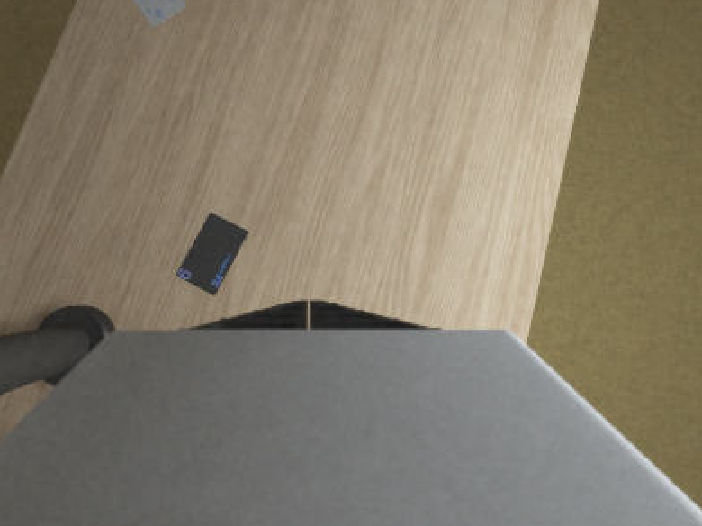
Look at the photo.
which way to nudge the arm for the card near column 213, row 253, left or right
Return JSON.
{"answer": "left"}
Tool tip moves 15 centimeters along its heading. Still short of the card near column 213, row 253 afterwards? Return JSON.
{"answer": true}
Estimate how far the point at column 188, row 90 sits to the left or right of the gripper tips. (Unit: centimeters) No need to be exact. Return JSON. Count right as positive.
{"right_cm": -15}
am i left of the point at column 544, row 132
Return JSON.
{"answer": true}
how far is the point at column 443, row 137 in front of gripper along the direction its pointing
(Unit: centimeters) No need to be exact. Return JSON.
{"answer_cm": 34}
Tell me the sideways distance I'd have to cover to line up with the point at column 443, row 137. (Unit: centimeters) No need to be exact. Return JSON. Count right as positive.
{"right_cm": 16}
